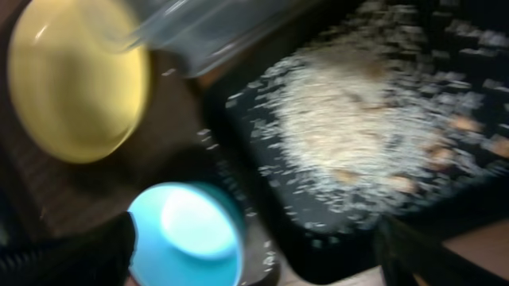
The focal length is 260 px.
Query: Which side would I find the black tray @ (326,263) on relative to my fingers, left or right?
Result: Right
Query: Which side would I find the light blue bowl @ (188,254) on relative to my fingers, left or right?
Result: Left
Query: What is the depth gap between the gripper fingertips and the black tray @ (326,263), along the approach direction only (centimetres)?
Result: About 8.6 centimetres
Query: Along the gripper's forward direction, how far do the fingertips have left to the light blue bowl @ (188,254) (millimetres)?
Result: About 131 millimetres
